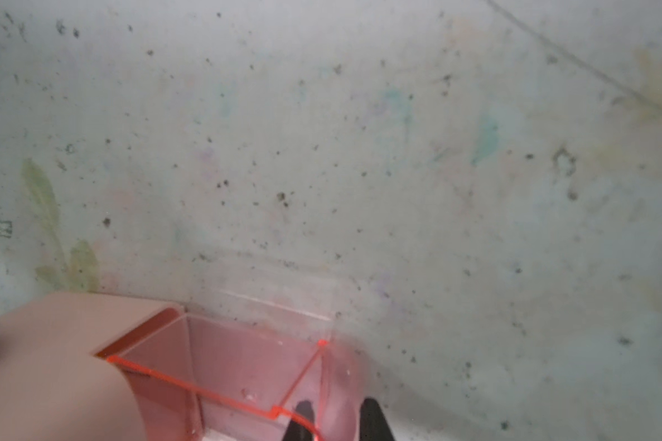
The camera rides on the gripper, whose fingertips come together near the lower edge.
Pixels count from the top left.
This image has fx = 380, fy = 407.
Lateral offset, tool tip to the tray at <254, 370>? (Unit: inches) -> About 1.0 inches left.
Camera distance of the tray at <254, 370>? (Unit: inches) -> Roughly 4.6 inches.
